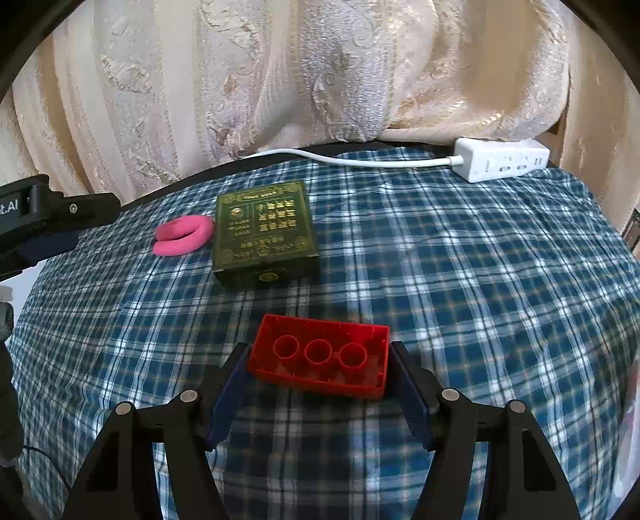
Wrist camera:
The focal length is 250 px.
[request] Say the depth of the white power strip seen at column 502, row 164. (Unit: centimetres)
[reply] Approx. 20.8 cm.
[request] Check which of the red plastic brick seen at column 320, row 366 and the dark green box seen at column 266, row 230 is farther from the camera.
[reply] The dark green box.
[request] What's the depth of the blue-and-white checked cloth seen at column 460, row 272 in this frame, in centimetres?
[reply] Approx. 15.1 cm.
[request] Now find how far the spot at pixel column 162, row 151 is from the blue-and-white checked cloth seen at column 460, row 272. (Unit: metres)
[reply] Approx. 0.438 m.
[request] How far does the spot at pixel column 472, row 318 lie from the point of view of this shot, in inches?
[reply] Approx. 5.0 in.
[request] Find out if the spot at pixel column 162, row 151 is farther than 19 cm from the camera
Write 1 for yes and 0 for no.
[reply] 1
